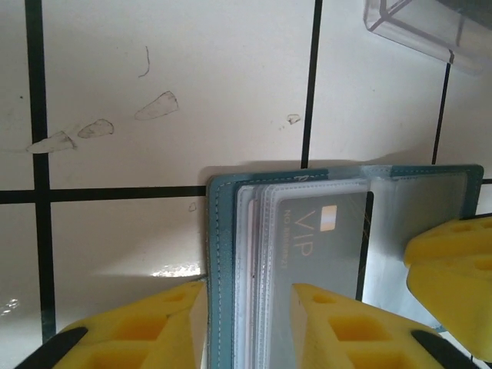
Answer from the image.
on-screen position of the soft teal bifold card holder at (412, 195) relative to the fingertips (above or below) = Above.
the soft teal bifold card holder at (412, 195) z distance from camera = 160 mm.
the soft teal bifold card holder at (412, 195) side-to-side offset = 87 mm right.
